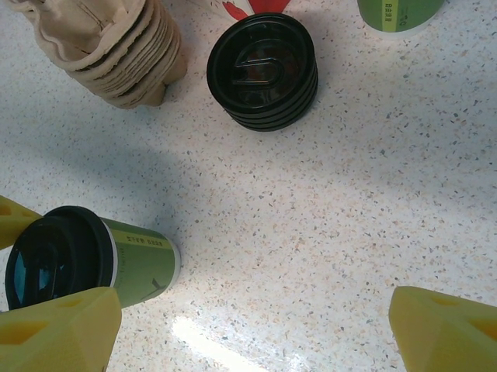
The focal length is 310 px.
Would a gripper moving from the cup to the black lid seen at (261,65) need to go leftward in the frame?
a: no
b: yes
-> a
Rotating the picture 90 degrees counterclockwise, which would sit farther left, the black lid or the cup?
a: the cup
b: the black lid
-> b
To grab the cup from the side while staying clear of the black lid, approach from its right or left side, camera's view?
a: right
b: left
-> b
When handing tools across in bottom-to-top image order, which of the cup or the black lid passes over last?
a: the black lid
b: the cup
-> a
